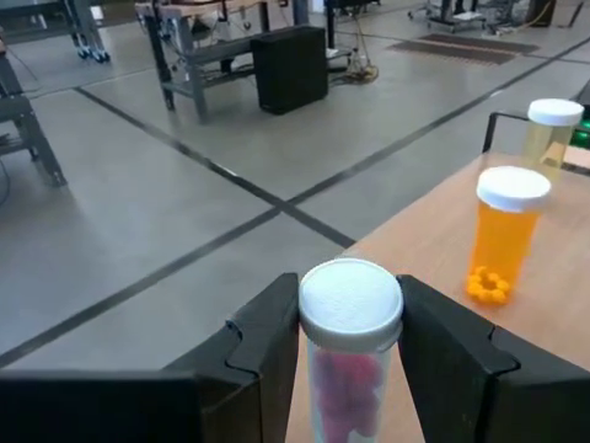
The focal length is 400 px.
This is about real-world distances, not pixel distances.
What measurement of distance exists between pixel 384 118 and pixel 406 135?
33.5 centimetres

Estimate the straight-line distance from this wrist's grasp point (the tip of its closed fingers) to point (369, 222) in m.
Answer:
1.81

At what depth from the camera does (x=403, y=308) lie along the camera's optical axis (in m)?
0.09

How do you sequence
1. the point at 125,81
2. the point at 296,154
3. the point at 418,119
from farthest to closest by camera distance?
the point at 125,81
the point at 418,119
the point at 296,154

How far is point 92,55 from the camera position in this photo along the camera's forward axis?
475.8cm

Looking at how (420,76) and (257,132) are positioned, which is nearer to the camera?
(257,132)

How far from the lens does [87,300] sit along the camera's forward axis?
166.6cm

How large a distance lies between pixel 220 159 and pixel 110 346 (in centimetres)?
141.8

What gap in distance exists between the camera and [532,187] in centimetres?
15.0

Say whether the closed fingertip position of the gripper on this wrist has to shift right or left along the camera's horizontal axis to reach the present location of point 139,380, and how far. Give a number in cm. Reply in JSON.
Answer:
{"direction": "left", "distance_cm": 3.0}

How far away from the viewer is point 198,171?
98.03 inches

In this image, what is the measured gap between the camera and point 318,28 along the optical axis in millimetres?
3039

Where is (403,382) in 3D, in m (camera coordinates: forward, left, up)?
(0.152, -0.042, -0.062)

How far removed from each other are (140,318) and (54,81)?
3.70m

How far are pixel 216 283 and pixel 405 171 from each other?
1238 millimetres

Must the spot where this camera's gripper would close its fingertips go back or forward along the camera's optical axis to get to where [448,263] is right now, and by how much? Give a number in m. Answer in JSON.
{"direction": "forward", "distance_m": 0.096}

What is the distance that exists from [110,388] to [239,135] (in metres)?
2.93

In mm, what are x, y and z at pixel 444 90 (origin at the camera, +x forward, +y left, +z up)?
(3251, -1247, 1091)

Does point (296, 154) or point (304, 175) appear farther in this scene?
point (296, 154)

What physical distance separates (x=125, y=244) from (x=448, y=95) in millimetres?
2615

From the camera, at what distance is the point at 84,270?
1.83m

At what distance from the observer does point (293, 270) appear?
1.68 metres

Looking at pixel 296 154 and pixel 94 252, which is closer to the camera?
pixel 94 252

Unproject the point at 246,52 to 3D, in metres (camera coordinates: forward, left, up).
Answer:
(3.156, 0.376, 1.328)

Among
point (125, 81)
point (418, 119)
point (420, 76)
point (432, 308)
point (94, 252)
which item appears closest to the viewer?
point (432, 308)

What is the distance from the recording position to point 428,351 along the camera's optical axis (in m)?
0.08

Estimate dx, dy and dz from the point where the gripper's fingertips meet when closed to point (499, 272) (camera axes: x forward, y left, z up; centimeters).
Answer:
(6.4, -7.5, -0.3)
